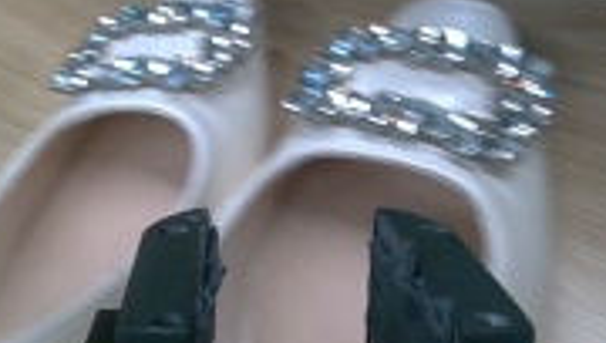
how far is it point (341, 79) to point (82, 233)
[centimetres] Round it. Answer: 10 cm
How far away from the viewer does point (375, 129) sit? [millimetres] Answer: 169 mm
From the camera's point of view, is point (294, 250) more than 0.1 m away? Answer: yes
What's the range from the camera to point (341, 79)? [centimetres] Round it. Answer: 18 cm
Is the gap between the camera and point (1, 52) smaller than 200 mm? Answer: no
